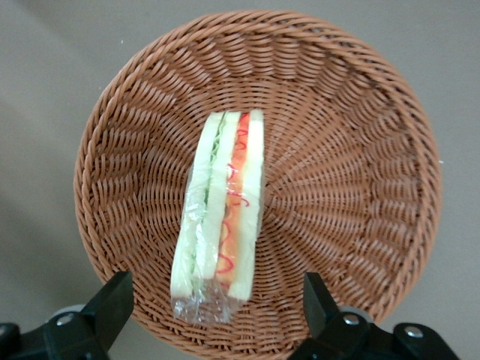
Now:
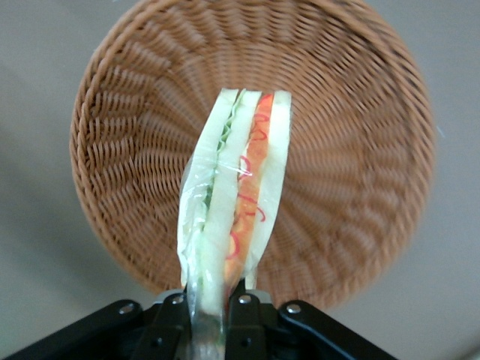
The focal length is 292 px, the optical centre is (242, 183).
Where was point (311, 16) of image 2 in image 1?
[315, 56]
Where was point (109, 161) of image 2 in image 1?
[113, 198]
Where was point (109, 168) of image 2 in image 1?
[113, 205]
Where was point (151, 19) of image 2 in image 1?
[161, 59]
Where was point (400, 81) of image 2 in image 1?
[404, 115]
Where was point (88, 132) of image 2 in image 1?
[94, 169]
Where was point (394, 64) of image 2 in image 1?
[396, 100]
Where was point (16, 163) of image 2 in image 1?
[13, 201]
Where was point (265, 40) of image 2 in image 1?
[270, 78]
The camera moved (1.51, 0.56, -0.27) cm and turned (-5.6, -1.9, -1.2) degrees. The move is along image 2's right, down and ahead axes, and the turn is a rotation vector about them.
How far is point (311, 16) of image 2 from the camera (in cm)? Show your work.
Same point in image 1: (315, 56)
Lens distortion: small
Without the rotation = (315, 56) rotated by (5.6, 1.9, 1.2) degrees = (332, 21)
Parallax in x = 332 − 311 = 21 px
Pixels from centre = 332 − 242 = 90 px
Depth = (focal length × move right − pixels from centre × move ahead) ÷ parallax = (292 × 1.51 − 90 × (-0.27)) ÷ 21 = (440.92 − (-24.3)) ÷ 21 = 465.22 ÷ 21 = 22.2 cm
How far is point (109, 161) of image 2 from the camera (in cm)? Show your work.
Same point in image 1: (113, 198)
Lens distortion: small
Without the rotation = (113, 198) rotated by (5.6, 1.9, 1.2) degrees = (124, 167)
Parallax in x = 124 − 109 = 15 px
Pixels from centre = 124 − 242 = -118 px
Depth = (focal length × move right − pixels from centre × move ahead) ÷ parallax = (292 × 1.51 − (-118) × (-0.27)) ÷ 15 = (440.92 − 31.86) ÷ 15 = 409.06 ÷ 15 = 27.3 cm
